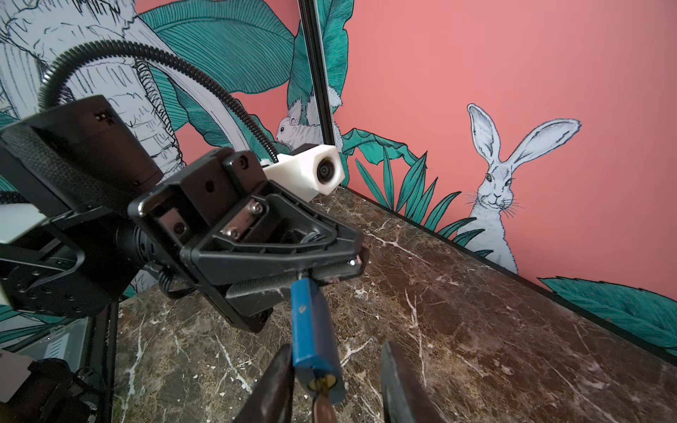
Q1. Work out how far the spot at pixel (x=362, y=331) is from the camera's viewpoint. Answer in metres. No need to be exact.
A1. 0.44

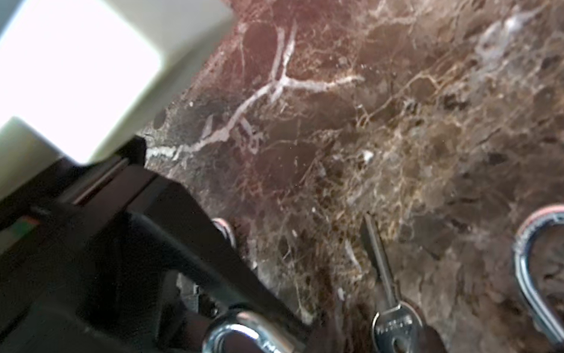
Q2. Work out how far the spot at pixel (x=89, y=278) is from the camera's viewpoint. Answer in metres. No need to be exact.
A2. 0.13

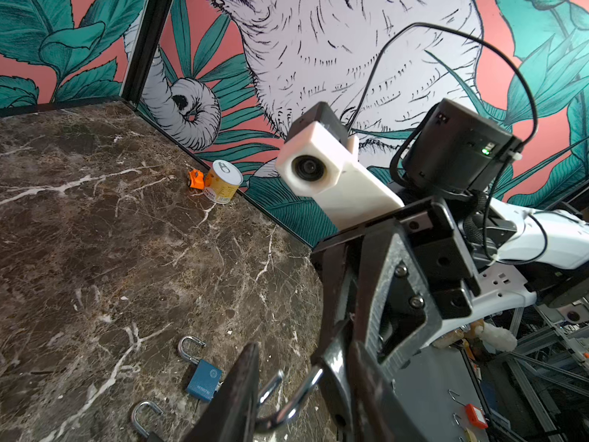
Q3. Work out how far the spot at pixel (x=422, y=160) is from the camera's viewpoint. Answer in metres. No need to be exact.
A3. 0.20

